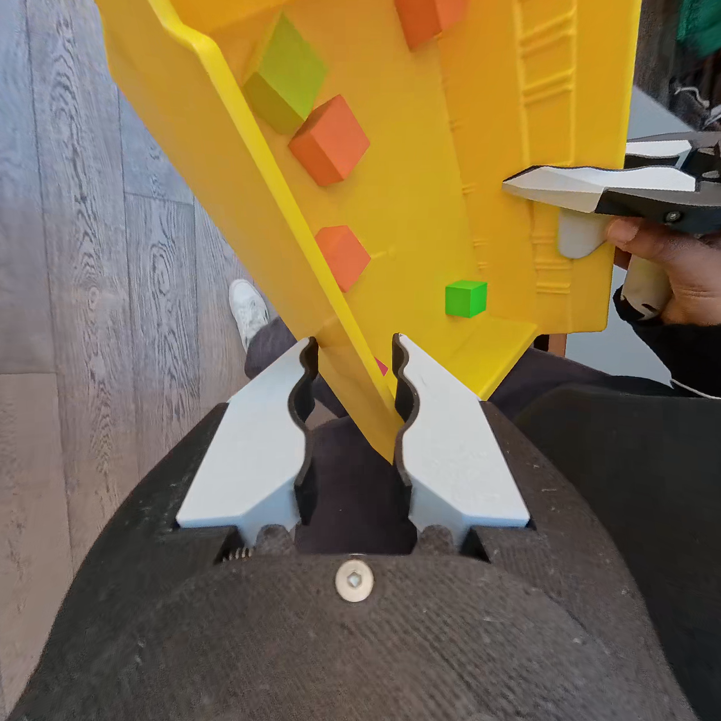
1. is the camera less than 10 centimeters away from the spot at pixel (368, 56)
Nope
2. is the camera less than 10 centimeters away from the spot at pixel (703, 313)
Nope
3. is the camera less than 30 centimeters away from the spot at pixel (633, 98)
Nope
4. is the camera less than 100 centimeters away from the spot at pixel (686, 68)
Nope
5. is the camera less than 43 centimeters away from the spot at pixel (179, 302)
Nope
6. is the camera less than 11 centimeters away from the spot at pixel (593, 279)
Nope
